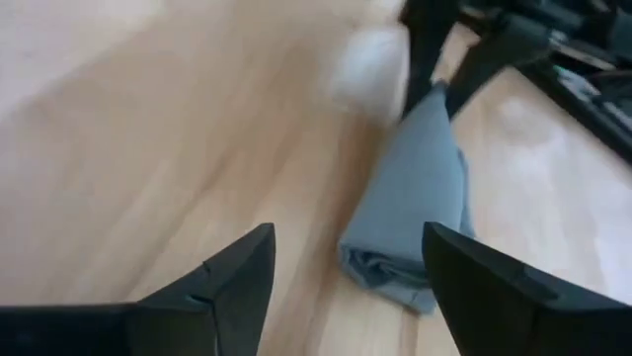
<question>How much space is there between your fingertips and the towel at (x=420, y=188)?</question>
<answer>Approximately 0.070 m</answer>
